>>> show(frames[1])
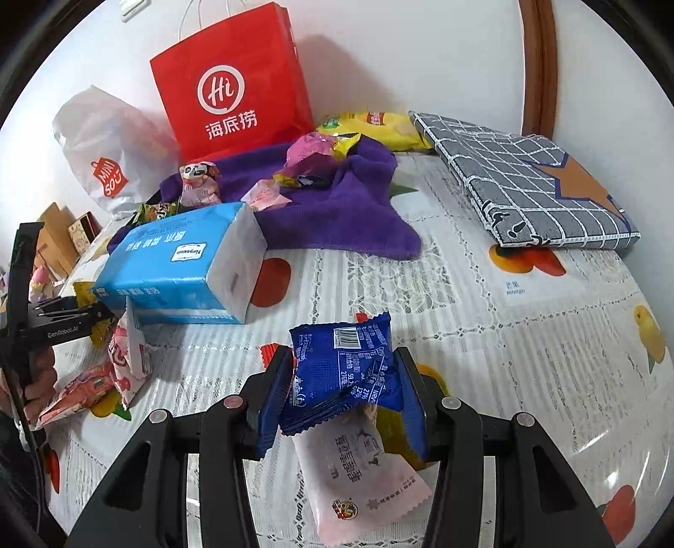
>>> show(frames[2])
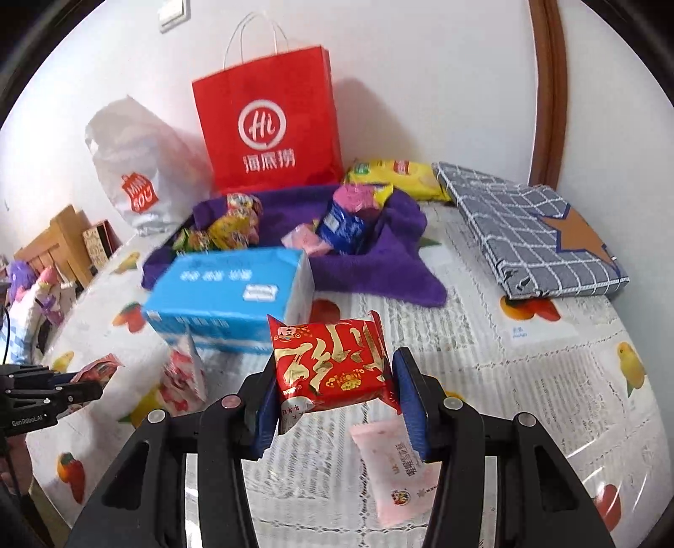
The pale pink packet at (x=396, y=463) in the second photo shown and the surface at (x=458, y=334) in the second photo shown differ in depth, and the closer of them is the pale pink packet at (x=396, y=463) in the second photo shown.
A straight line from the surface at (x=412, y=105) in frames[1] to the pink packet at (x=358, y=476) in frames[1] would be 54 centimetres long.
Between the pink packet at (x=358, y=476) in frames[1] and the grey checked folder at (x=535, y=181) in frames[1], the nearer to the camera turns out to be the pink packet.
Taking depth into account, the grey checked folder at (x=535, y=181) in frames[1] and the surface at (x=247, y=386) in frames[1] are 36 centimetres apart.
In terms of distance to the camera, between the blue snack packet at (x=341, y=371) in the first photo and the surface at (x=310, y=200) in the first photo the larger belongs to the surface at (x=310, y=200) in the first photo.
